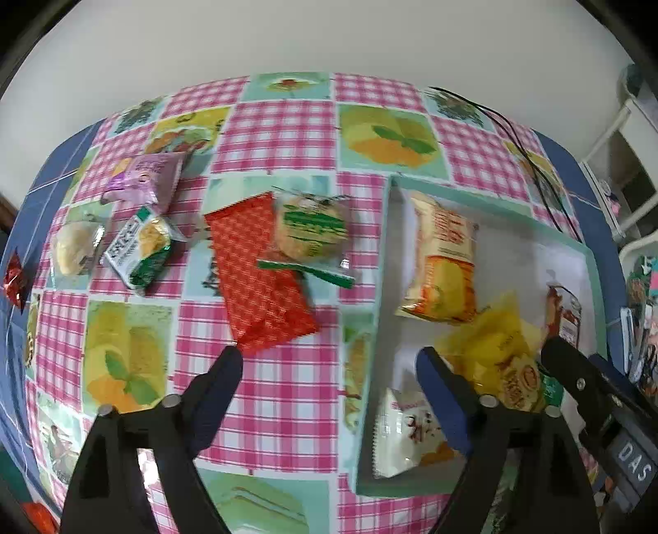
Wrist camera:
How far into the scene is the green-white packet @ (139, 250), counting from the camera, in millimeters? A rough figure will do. 158 millimeters
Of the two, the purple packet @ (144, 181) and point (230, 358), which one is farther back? the purple packet @ (144, 181)
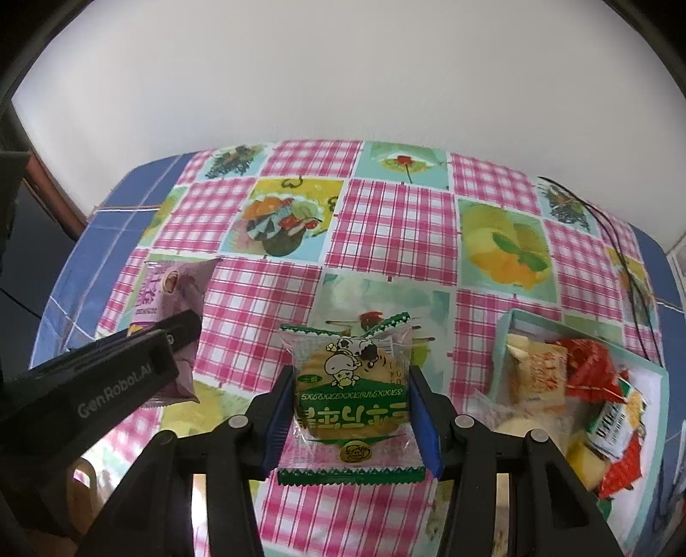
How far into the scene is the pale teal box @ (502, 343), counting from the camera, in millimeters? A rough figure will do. 172 millimeters
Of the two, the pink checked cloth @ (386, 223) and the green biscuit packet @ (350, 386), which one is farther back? the pink checked cloth
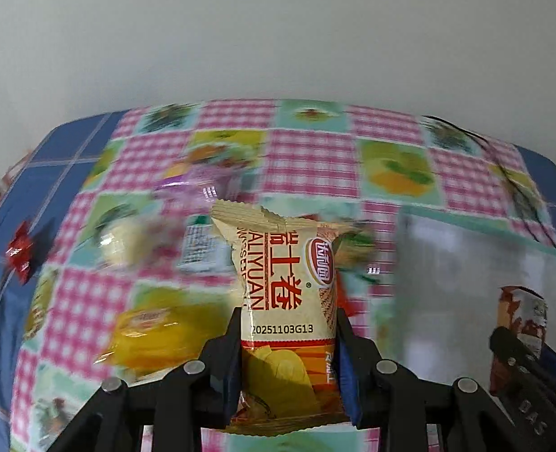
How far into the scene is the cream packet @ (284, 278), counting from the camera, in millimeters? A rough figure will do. 93 millimeters
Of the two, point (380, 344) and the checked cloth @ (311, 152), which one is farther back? the checked cloth @ (311, 152)
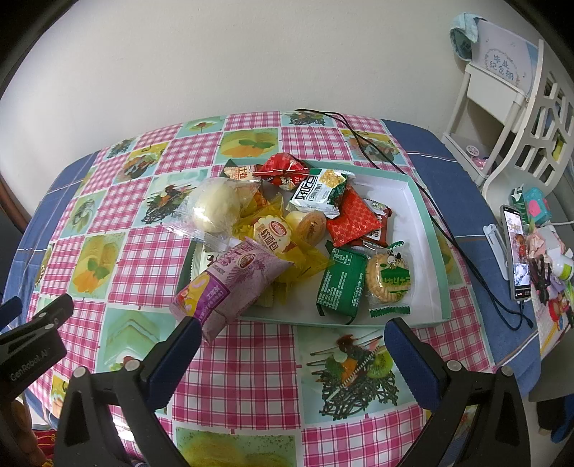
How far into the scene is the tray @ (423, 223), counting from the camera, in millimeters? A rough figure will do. 265 millimeters
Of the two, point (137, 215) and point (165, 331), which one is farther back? point (137, 215)
